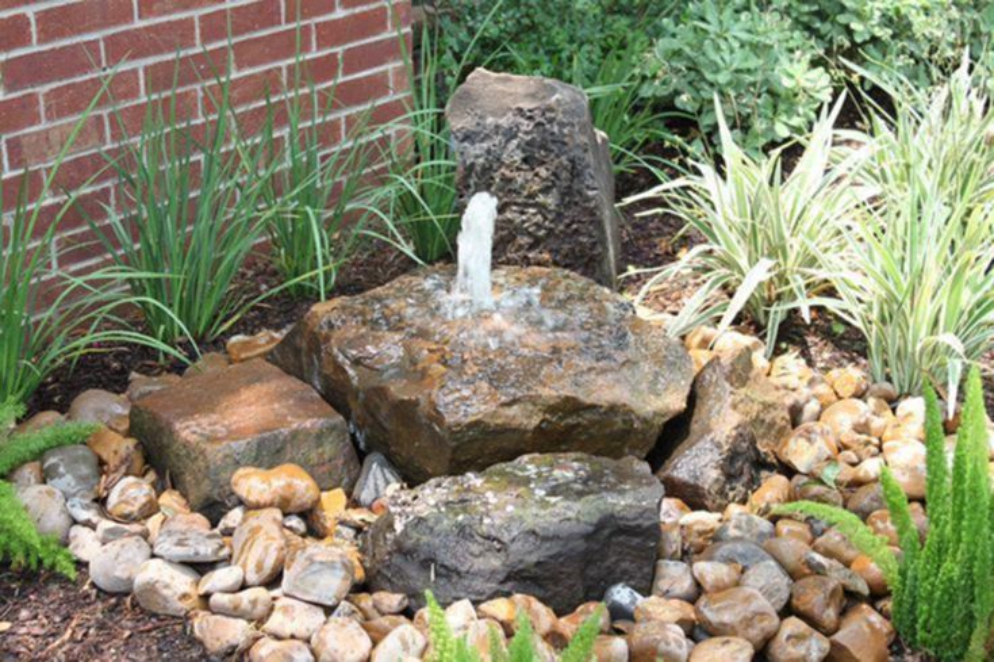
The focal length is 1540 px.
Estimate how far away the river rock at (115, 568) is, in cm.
350.6
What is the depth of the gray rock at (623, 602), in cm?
346.3
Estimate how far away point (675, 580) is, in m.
3.539
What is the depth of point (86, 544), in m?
3.631
